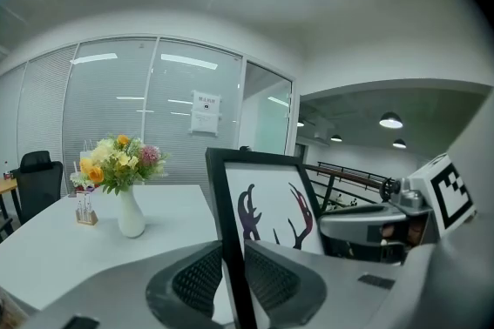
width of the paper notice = 0.33 metres
